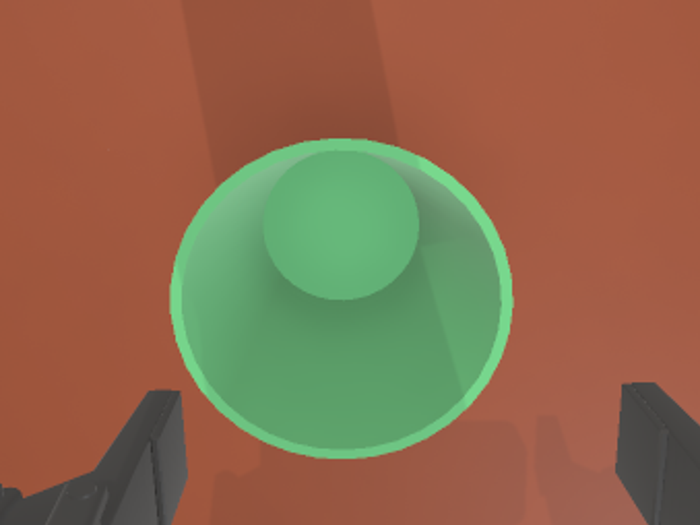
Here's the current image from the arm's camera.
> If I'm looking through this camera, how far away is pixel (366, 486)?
0.318 metres.
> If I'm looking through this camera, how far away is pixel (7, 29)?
0.260 metres.
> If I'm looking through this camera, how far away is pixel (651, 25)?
0.263 metres.
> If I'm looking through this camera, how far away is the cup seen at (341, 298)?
0.288 metres.
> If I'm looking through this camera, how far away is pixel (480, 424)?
0.310 metres.
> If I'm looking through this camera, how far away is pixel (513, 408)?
0.307 metres.
